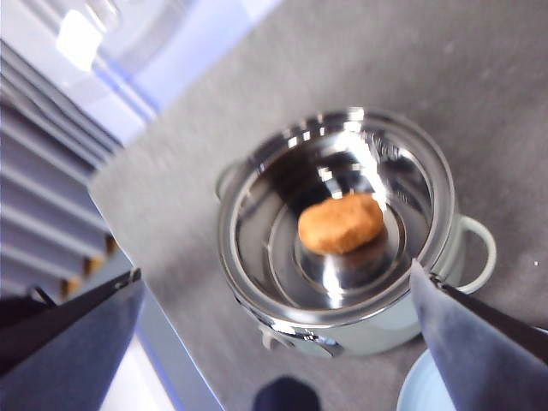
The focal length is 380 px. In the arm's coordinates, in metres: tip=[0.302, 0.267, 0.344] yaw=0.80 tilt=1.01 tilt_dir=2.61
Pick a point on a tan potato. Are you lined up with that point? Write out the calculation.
Tan potato: at (336, 226)
Where the gripper would land if lowered vertically: (391, 404)
Offset right in the picture ≈ -0.020 m
Offset up in the picture ≈ 0.151 m
Picture right, in the arm's axes = (cos(yaw), sin(yaw)) = (cos(0.80), sin(0.80)) = (0.697, 0.717)
Picture up, in the arm's axes = (-sin(yaw), cos(yaw)) = (-0.717, 0.697)
Move = offset right · picture right + offset up · picture up = -0.020 · (0.697, 0.717) + 0.151 · (-0.717, 0.697) = (-0.122, 0.091) m
Target = tip + move = (0.302, 0.267) + (-0.122, 0.091) = (0.180, 0.358) m
Distance to move = √((-0.122)² + 0.091²) = 0.152 m
Lined up (within 0.02 m)? 0.152 ≥ 0.02, so no
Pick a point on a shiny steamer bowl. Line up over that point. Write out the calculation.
Shiny steamer bowl: at (312, 300)
Where the gripper would land if lowered vertically: (391, 404)
Offset right in the picture ≈ -0.067 m
Offset up in the picture ≈ 0.104 m
Picture right, in the arm's axes = (cos(yaw), sin(yaw)) = (cos(0.80), sin(0.80)) = (0.697, 0.717)
Picture up, in the arm's axes = (-sin(yaw), cos(yaw)) = (-0.717, 0.697)
Move = offset right · picture right + offset up · picture up = -0.067 · (0.697, 0.717) + 0.104 · (-0.717, 0.697) = (-0.121, 0.024) m
Target = tip + move = (0.302, 0.267) + (-0.121, 0.024) = (0.181, 0.291) m
Distance to move = √((-0.121)² + 0.024²) = 0.123 m
Lined up before the move (within 0.02 m)? 0.123 ≥ 0.02, so no
